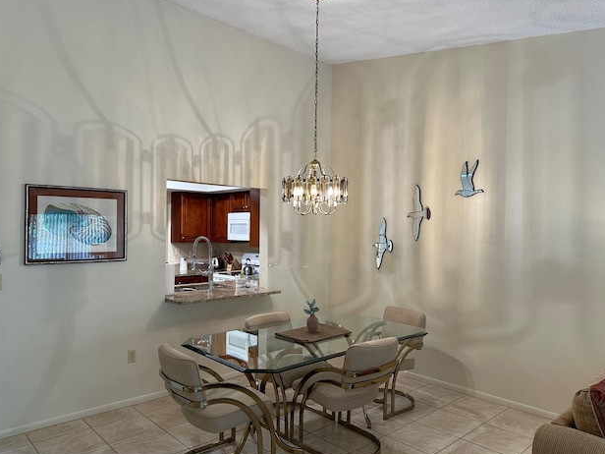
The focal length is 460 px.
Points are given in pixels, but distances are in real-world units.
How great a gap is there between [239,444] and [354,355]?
1086mm

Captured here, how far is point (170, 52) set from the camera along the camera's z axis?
157 inches

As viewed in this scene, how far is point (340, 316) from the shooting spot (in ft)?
13.3

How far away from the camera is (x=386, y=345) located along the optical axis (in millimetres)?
2874

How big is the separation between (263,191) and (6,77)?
8.04 ft

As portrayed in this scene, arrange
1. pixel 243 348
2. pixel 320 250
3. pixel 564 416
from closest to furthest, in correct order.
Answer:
pixel 564 416 → pixel 243 348 → pixel 320 250

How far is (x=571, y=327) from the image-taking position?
374 cm

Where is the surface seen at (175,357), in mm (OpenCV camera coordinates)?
(-704, 719, 2525)

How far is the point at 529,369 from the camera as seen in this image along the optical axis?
3.94 meters

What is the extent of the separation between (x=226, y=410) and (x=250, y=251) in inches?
164

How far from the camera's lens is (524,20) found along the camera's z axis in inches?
145

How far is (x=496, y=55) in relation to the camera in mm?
4154

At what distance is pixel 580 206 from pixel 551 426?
230 centimetres

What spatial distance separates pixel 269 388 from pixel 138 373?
1.18 meters

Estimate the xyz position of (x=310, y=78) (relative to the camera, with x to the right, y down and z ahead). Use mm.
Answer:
(95, -1703, 5212)

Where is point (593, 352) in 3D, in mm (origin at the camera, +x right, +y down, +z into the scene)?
(2305, 991, 3630)

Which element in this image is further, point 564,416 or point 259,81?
point 259,81

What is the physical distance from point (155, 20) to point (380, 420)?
3.81 metres

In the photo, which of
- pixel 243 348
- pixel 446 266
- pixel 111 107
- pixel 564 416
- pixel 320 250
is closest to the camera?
pixel 564 416

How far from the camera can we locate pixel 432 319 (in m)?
4.56

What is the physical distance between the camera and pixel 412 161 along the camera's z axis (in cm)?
472

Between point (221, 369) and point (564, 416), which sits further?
point (221, 369)

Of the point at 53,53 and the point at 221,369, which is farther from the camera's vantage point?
the point at 221,369
